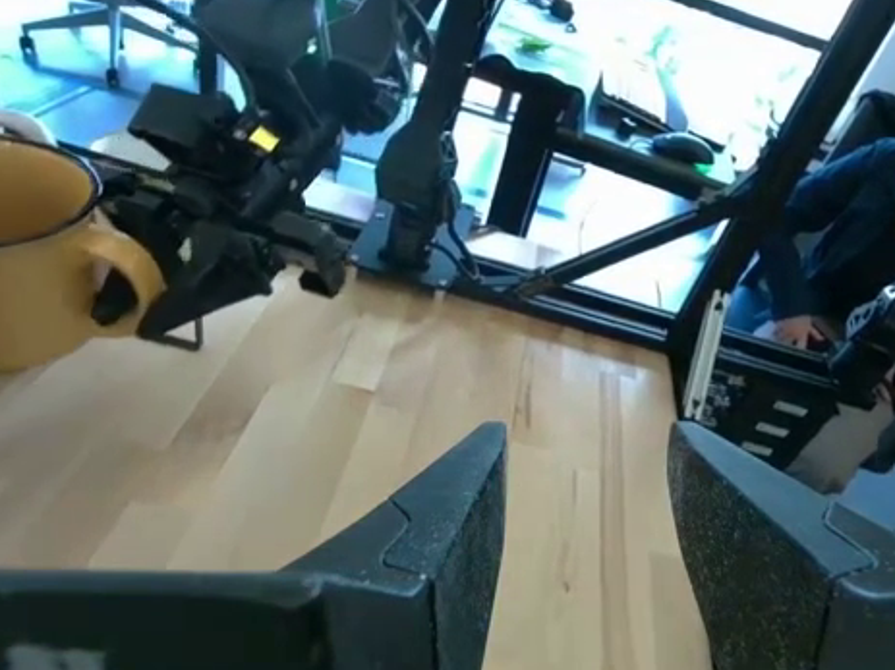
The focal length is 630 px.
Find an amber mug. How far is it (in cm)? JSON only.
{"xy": [8, 250], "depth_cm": 31.5}
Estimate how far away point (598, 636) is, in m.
0.50
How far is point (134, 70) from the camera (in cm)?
274.9
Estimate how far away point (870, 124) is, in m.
1.50
